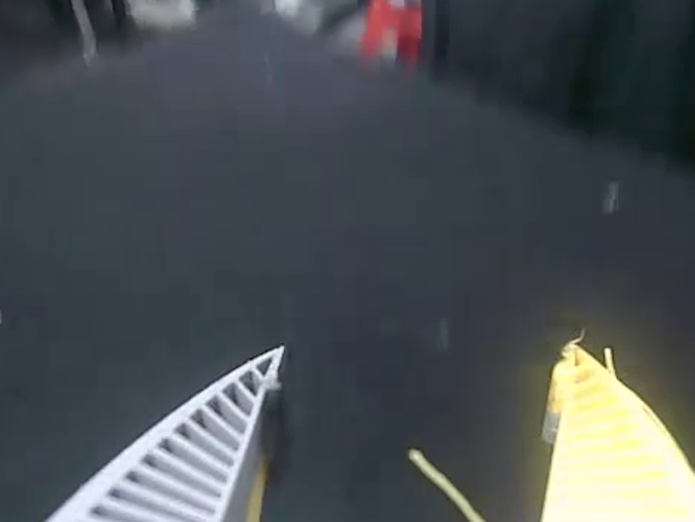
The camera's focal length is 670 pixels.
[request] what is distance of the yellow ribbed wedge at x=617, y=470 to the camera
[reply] 9.2 cm
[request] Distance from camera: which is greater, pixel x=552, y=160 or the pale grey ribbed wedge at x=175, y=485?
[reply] Pixel x=552, y=160
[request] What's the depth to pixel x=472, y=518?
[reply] 25.0 cm
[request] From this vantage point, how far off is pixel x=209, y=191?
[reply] 37.8 cm
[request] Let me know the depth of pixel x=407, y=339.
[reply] 30.6 cm
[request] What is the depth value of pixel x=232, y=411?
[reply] 10.9 cm
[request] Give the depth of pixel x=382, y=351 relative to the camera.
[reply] 30.1 cm
